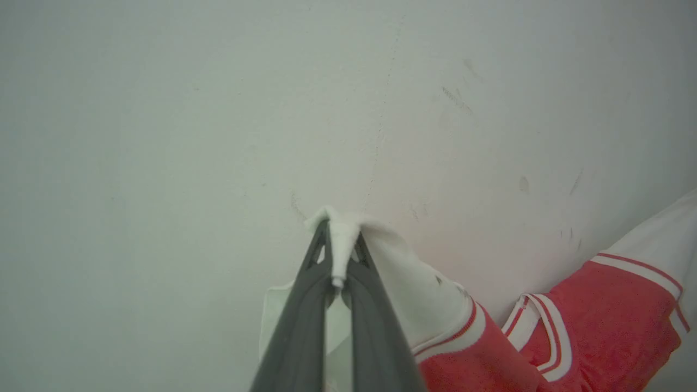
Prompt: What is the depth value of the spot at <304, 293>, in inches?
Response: 2.7 inches

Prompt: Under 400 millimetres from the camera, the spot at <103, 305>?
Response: Yes

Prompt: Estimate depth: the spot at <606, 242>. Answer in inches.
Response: 10.2 inches

